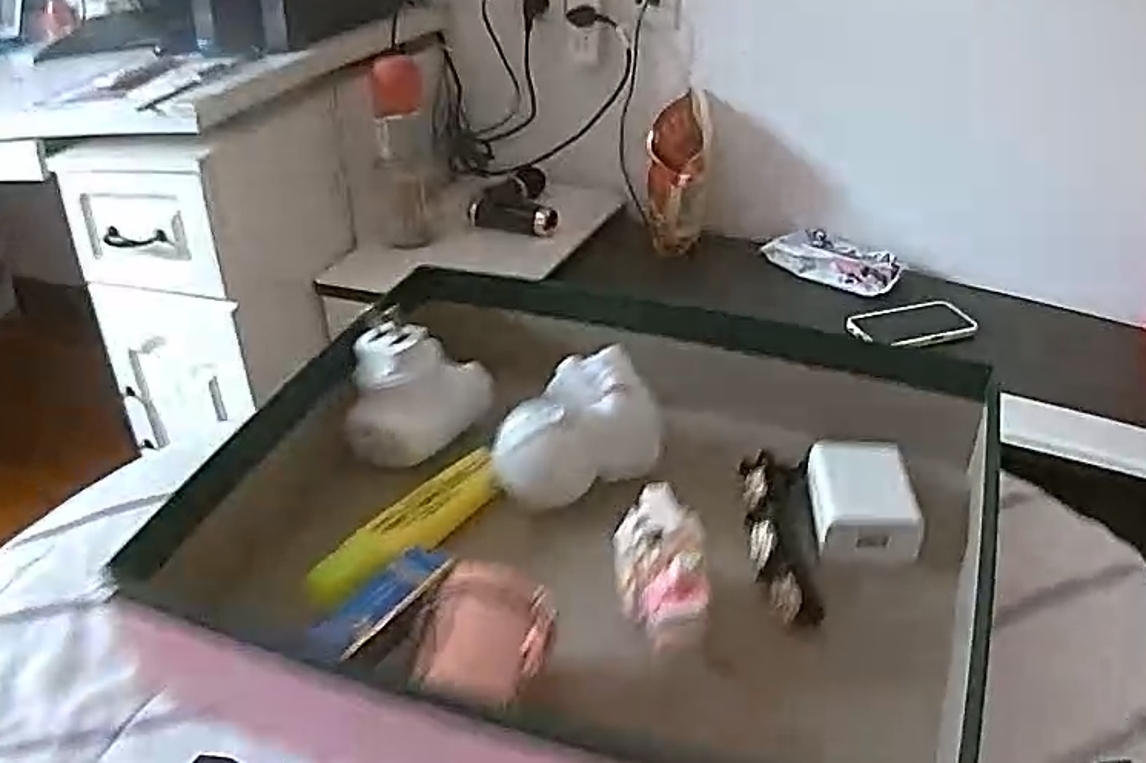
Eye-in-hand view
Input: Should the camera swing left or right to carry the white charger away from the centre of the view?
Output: left
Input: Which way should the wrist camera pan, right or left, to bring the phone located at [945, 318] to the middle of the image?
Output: right
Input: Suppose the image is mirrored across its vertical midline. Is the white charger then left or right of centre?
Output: left
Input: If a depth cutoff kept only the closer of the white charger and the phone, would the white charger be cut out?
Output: no
